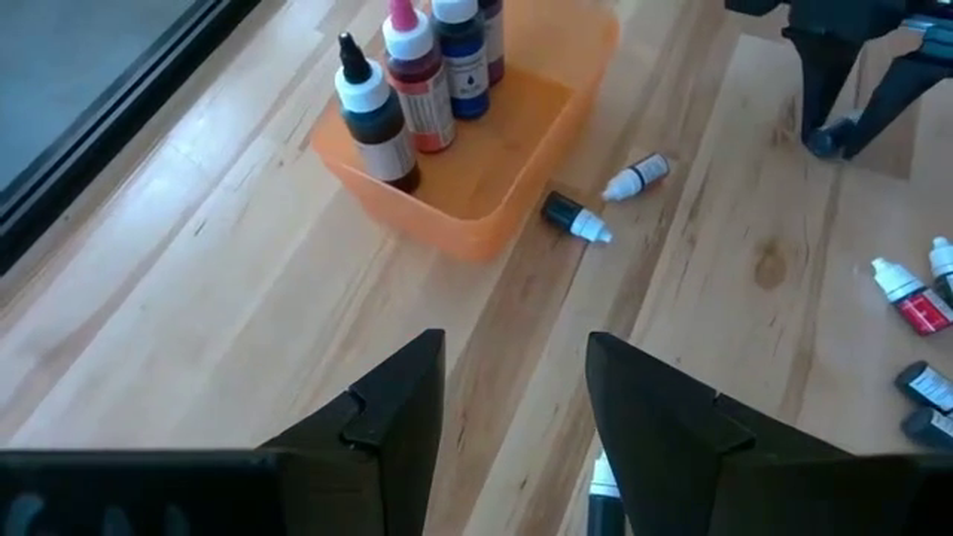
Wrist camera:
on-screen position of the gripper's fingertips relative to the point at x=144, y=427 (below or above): Above.
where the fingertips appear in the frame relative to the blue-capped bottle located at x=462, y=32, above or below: Below.
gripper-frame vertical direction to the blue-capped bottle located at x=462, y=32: Up.
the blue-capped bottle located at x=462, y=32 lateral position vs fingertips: Left: 2.2 centimeters.
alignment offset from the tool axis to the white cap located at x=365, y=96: Left: 7.2 centimeters, up: 5.6 centimeters.
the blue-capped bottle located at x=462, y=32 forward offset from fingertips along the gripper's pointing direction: 23.3 centimeters.
